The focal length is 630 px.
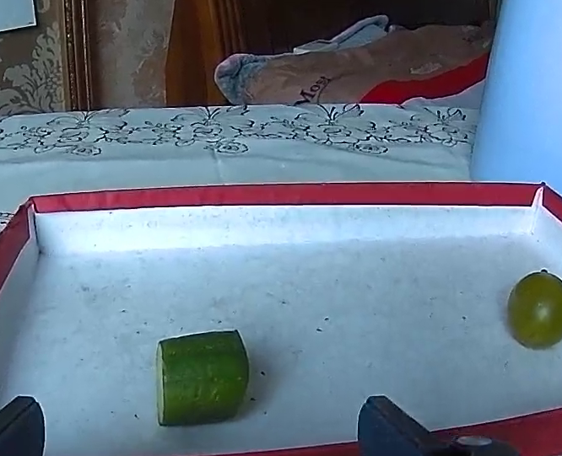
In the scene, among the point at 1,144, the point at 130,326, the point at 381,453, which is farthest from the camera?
the point at 1,144

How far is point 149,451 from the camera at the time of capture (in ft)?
0.689

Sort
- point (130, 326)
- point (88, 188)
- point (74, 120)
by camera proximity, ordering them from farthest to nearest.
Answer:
1. point (74, 120)
2. point (88, 188)
3. point (130, 326)

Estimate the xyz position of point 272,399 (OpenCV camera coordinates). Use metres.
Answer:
(-0.003, 0.067, 0.241)

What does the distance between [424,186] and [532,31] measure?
0.153 m

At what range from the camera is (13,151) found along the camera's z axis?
1.631 feet

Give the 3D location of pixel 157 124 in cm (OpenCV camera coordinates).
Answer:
(-11.4, -9.8, 57.8)

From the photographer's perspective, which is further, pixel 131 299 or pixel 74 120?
pixel 74 120

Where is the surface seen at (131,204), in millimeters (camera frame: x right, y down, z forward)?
(-80, -13, 334)

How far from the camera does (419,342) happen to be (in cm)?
28.1

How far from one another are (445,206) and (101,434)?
0.794 ft

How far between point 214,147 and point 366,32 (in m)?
1.172

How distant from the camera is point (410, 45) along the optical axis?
1515 millimetres

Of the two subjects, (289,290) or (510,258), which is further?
(510,258)

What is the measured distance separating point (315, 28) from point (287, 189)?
118.4cm

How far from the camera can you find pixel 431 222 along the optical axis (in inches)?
14.60

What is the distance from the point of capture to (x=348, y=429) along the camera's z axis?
8.99 inches

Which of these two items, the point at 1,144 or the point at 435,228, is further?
the point at 1,144

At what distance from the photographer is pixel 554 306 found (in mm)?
266

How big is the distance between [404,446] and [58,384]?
0.169m

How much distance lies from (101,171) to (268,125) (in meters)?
0.186

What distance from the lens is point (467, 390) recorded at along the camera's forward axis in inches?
9.85

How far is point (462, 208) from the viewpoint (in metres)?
0.374
